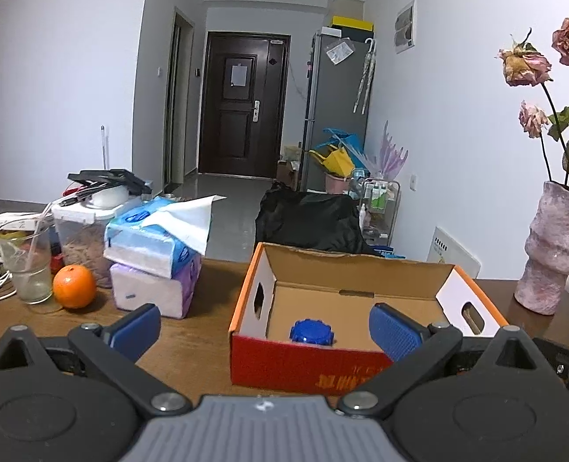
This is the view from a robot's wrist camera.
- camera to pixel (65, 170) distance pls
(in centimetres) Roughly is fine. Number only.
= 247
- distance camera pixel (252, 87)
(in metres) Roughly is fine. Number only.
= 4.43
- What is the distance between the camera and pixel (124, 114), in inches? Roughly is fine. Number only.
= 93
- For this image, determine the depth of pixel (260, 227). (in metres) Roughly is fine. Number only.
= 1.49
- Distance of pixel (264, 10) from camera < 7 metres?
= yep
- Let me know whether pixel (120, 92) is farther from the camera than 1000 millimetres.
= yep
